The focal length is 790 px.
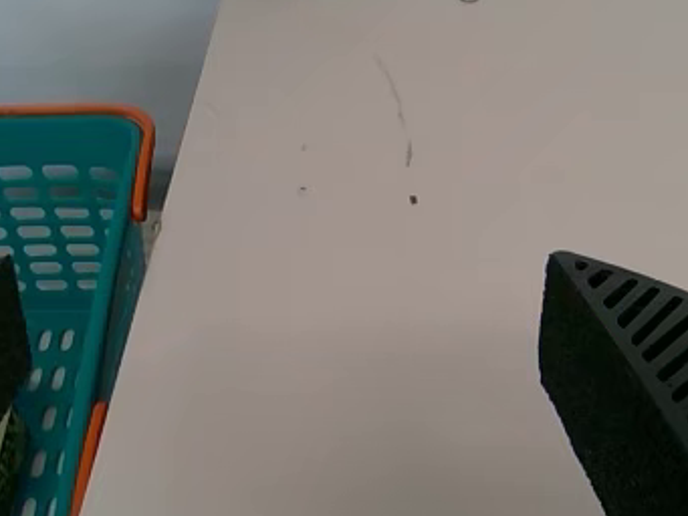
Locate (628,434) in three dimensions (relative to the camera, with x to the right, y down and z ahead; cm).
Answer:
(3.6, 2.2, 10.0)

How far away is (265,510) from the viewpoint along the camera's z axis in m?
0.301

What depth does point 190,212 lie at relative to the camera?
1.329 feet

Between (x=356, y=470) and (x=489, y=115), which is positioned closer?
(x=356, y=470)

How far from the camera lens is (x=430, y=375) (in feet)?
1.118

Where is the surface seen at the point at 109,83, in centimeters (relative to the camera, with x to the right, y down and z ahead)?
(-20.1, -15.0, 67.5)

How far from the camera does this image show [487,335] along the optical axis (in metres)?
0.355

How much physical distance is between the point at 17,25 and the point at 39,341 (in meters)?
0.259

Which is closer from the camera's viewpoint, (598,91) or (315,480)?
(315,480)

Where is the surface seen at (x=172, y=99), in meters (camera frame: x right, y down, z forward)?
(-0.149, -0.137, 0.683)

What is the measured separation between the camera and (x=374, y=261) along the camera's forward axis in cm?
38.4

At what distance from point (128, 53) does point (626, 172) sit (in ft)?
1.378

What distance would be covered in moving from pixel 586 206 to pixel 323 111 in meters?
0.157

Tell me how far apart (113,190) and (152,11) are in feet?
0.535

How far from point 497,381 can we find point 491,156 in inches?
5.75

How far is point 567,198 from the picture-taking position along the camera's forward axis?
1.356 feet

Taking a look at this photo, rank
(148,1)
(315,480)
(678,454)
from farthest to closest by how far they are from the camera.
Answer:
(148,1) → (315,480) → (678,454)

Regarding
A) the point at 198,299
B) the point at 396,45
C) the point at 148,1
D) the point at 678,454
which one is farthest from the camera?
the point at 148,1

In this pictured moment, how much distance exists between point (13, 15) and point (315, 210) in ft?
1.242

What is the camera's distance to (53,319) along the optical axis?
64.0 centimetres

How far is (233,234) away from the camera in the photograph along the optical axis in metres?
0.396

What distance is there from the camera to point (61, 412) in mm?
584

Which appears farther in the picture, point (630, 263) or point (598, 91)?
point (598, 91)
